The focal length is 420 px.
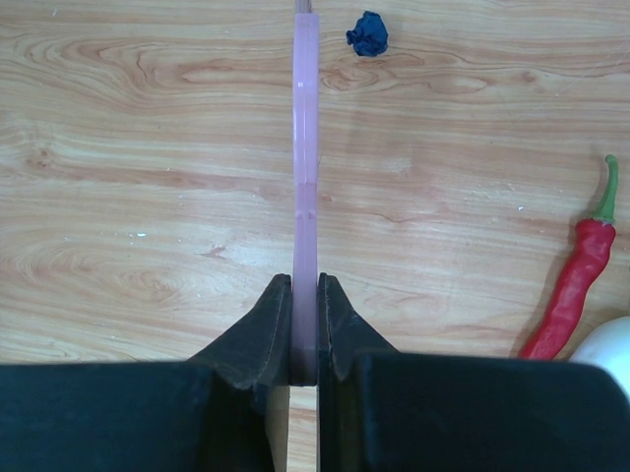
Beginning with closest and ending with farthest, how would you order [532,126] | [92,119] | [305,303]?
1. [305,303]
2. [532,126]
3. [92,119]

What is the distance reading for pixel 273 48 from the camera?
0.354 meters

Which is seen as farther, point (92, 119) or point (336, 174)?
point (92, 119)

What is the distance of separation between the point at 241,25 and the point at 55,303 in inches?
12.66

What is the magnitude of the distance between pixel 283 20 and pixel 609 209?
0.965 feet

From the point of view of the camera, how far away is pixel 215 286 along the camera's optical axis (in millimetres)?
385

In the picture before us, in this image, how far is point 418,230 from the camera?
35.3 centimetres

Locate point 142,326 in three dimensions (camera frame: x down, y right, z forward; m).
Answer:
(0.088, -0.167, 0.401)

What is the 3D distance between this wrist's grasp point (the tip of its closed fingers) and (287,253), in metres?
0.225

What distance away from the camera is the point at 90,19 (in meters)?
0.374

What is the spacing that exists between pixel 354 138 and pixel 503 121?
0.117 meters

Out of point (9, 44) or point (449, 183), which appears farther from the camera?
point (9, 44)

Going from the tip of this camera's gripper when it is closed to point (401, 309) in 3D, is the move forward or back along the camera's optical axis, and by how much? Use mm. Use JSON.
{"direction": "forward", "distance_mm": 214}

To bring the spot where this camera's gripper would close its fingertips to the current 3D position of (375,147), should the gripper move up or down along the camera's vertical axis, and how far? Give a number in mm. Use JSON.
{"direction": "up", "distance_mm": 91}

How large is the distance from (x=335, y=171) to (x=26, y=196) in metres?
0.305

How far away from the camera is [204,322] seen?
39.1 cm

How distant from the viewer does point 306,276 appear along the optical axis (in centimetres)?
13.5

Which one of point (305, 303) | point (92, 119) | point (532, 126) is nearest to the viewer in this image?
point (305, 303)

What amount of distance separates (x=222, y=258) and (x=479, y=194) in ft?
0.741

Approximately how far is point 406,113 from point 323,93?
0.070 metres

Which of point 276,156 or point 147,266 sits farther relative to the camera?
point 147,266

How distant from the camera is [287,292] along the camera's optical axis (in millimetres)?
123

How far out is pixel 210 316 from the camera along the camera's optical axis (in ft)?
1.279

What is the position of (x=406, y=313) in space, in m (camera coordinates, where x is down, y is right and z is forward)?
(0.066, 0.077, 0.363)

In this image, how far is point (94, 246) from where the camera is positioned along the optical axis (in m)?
0.399

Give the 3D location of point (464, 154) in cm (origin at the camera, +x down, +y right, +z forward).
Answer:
(-6.5, 11.9, 34.1)

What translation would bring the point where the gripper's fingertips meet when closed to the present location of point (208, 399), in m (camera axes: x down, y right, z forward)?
(-0.004, 0.001, -0.114)
